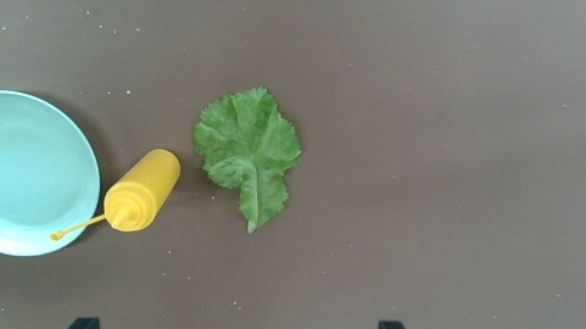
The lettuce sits 0.548 m from the camera.
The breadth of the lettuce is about 0.110 m.
